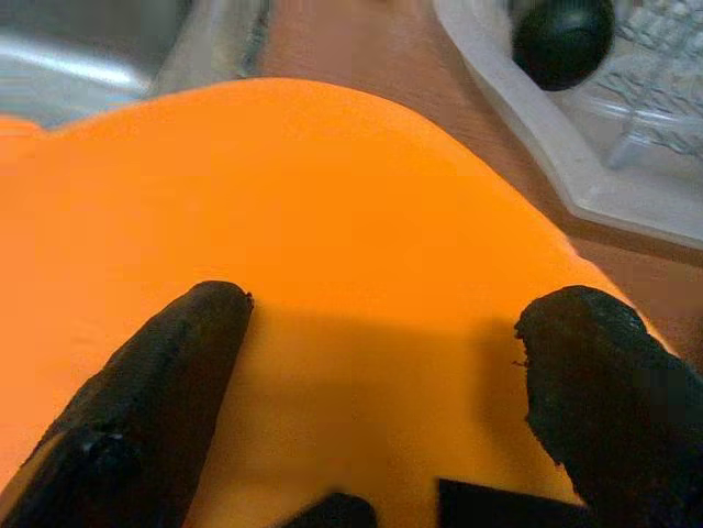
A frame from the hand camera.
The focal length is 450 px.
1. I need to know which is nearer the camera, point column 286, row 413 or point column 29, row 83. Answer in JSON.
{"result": "point column 286, row 413"}
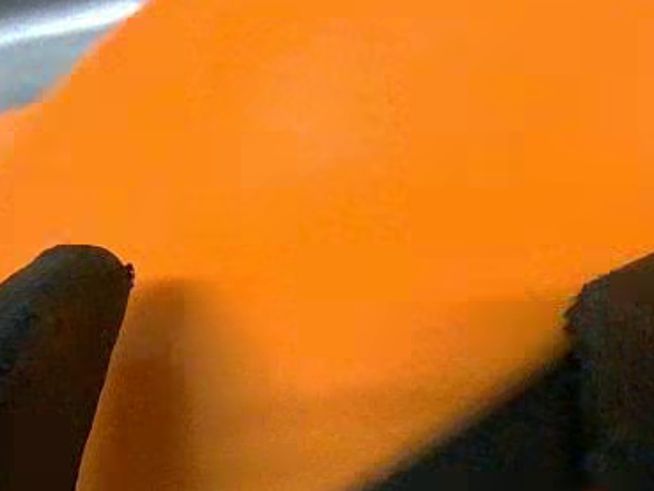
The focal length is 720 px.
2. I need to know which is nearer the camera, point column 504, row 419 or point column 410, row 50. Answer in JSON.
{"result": "point column 504, row 419"}
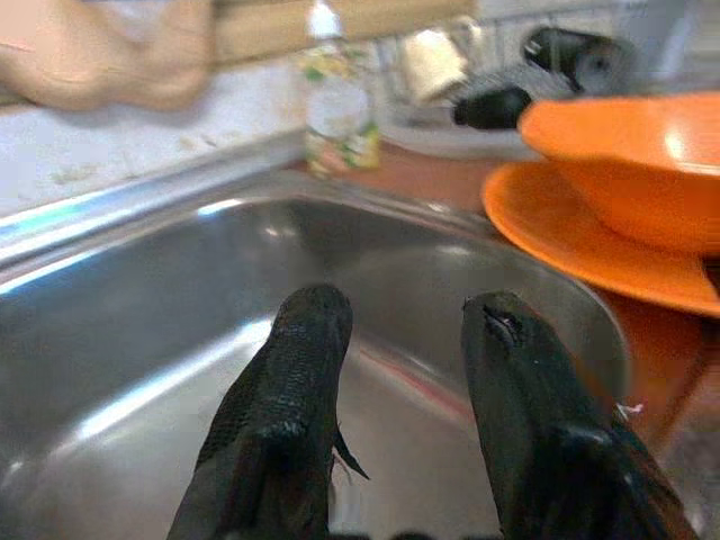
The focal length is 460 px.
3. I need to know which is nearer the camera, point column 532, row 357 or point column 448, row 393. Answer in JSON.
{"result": "point column 532, row 357"}
